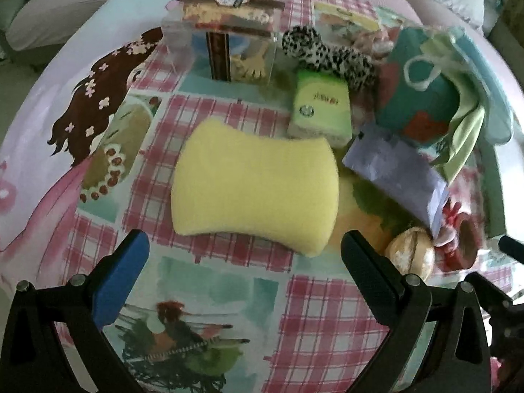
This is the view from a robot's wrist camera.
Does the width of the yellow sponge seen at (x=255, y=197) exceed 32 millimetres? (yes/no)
Yes
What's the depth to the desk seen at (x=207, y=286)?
From the lens, the desk seen at (x=207, y=286) is about 130 millimetres away.
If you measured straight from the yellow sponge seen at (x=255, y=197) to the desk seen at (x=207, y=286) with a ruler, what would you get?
Measured in 3D, the distance from the yellow sponge seen at (x=255, y=197) to the desk seen at (x=207, y=286) is 67 millimetres.
